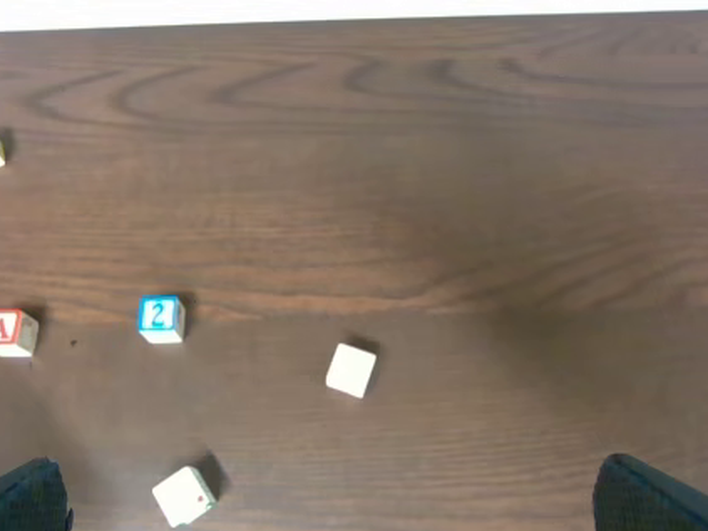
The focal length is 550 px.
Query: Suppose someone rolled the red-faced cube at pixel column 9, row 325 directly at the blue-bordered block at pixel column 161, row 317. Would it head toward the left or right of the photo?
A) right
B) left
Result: A) right
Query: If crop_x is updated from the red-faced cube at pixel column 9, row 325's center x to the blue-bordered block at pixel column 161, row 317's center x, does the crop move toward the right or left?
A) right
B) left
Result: A) right
